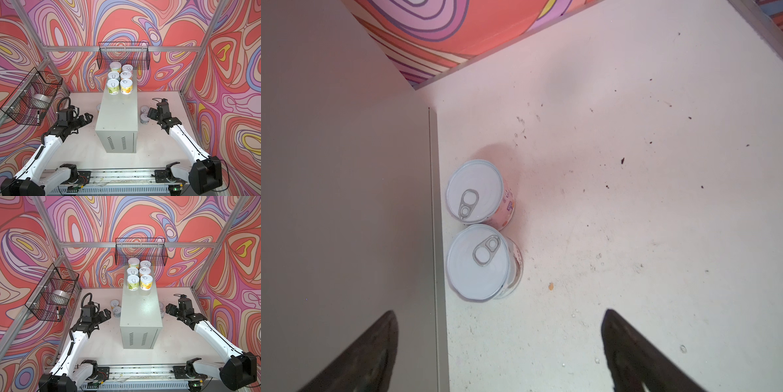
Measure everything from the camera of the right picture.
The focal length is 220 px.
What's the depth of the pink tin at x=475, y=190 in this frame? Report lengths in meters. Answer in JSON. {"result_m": 0.256}
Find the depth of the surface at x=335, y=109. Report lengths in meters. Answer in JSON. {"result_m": 0.186}
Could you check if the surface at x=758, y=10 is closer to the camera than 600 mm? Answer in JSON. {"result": true}
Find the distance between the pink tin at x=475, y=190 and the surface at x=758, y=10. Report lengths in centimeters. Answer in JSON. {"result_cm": 45.5}
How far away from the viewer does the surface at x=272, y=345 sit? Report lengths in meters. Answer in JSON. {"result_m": 0.110}
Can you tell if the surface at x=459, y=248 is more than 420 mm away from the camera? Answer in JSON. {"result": false}
